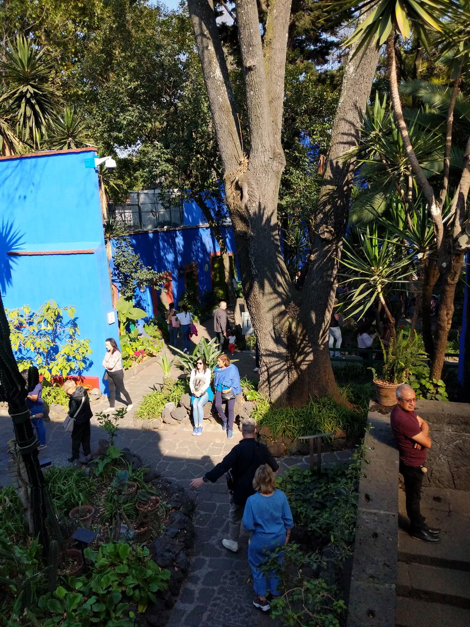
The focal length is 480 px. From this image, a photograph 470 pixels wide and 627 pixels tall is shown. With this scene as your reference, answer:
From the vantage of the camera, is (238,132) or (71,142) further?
(71,142)

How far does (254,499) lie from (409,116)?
347 inches

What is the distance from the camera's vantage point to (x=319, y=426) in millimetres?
7543

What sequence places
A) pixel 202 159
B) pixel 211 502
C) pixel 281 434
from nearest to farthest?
pixel 211 502 → pixel 281 434 → pixel 202 159

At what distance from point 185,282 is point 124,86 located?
7276 mm

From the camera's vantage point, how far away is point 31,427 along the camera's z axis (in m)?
4.57

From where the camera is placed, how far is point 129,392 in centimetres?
1031

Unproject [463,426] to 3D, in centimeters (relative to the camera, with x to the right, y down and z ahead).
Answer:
(240, 119, 508)

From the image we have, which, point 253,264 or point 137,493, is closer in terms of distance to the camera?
point 137,493

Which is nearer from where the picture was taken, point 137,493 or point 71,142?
point 137,493

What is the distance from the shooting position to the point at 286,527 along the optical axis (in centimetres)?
434

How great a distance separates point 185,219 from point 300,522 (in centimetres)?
1439

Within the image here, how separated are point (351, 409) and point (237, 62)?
11452 mm

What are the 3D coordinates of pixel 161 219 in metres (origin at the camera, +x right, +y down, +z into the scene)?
(-2.46, -3.17, 16.27)

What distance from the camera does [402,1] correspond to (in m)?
4.73

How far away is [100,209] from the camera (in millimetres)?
9727

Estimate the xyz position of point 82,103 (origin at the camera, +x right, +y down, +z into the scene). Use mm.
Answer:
(-4558, -6262, 14469)

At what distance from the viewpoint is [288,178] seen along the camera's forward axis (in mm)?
13195

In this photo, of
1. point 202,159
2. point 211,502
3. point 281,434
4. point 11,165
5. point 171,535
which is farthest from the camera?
point 202,159

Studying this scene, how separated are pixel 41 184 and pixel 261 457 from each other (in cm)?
777

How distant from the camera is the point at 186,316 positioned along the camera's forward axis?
40.5 ft

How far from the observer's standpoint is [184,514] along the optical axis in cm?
568

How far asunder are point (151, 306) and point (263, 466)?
10.6 m
